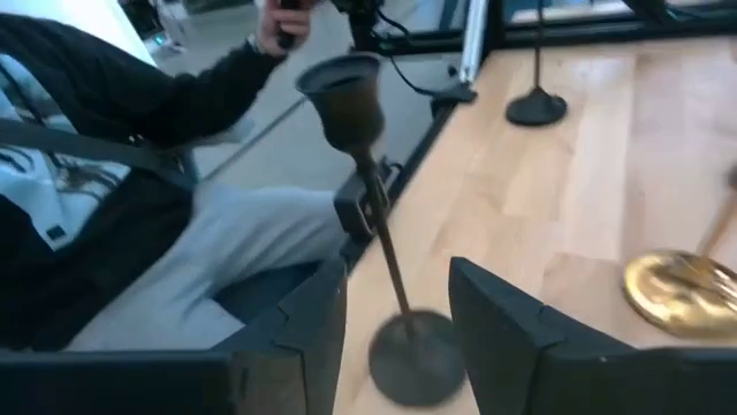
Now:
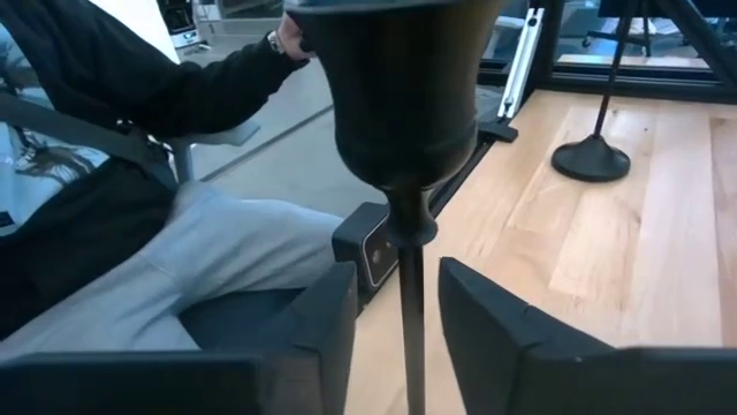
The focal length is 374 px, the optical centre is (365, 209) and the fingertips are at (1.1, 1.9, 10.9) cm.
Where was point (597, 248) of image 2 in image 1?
[538, 179]
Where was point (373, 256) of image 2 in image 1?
[366, 210]
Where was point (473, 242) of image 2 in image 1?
[444, 189]
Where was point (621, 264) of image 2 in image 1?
[555, 188]
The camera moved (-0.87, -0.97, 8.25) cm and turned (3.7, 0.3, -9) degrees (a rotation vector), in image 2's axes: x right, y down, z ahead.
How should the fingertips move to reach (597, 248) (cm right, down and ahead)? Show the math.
In image 1: (538, 179)
Lens distortion: small
Without the rotation = (538, 179) rotated by (-3.7, -0.3, 9) degrees = (536, 230)
Parallax in x = 536 - 597 = -61 px
Pixels from centre = 536 - 365 = 171 px
Depth = (focal length * move right - pixels from centre * move ahead) / parallax = (374 * (-0.87) - 171 * 8.25) / (-61) = (-325.38 - 1410.75) / (-61) = -1736.13 / (-61) = 28.5 cm
Right of the camera = (x - centre x) * depth / focal length = (597 - 365) * 28.5 / 374 = 17.7 cm
Down from the camera = (y - centre y) * depth / focal length = (248 - 209) * 28.5 / 374 = 3.0 cm
From the fingertips = (right, down, depth) - fingertips = (17.7, 3.0, 28.5) - (1.1, 1.9, 10.9) = (16.6, 1.1, 17.6) cm
Between the fingers? no
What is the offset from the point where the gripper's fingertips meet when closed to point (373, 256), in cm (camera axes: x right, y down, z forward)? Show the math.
In image 1: (366, 210)
Lens distortion: small
Without the rotation = (366, 210) rotated by (-3.7, -0.3, 9) degrees = (362, 234)
Parallax in y = 234 - 256 = -22 px
Pixels from centre = 234 - 209 = 25 px
Depth = (focal length * move down - pixels from centre * move ahead) / parallax = (374 * (-0.97) - 25 * 8.25) / (-22) = (-362.78 - 206.25) / (-22) = -569.03 / (-22) = 25.9 cm
Right of the camera = (x - centre x) * depth / focal length = (373 - 365) * 25.9 / 374 = 0.6 cm
Down from the camera = (y - centre y) * depth / focal length = (256 - 209) * 25.9 / 374 = 3.3 cm
From the fingertips = (right, down, depth) - fingertips = (0.6, 3.3, 25.9) - (1.1, 1.9, 10.9) = (-0.5, 1.4, 15.0) cm
Between the fingers? no
